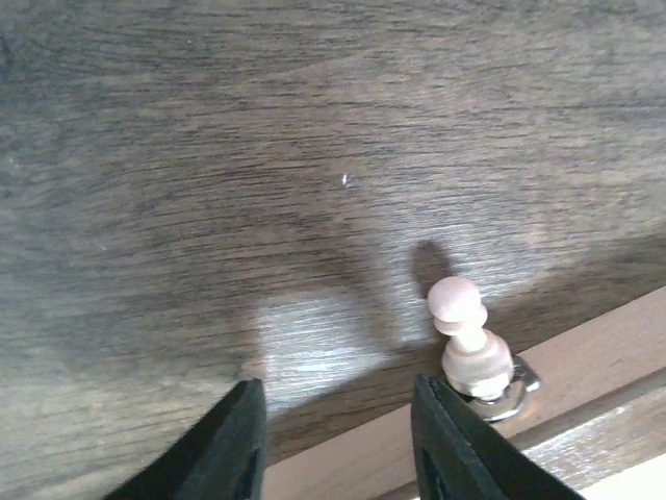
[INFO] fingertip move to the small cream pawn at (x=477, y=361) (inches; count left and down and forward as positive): -1.3, -0.3, 0.1
